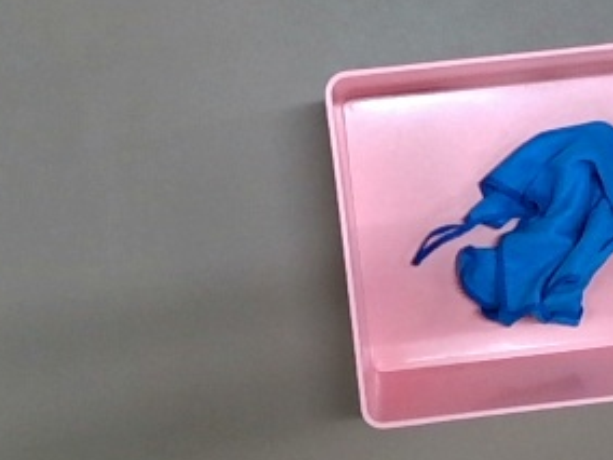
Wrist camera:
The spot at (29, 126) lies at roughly 0.666 meters from the camera.
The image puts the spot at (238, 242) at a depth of 0.668 meters.
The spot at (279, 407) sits 0.684 meters from the camera.
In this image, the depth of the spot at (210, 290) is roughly 0.674 meters.
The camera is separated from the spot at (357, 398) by 0.680 meters.
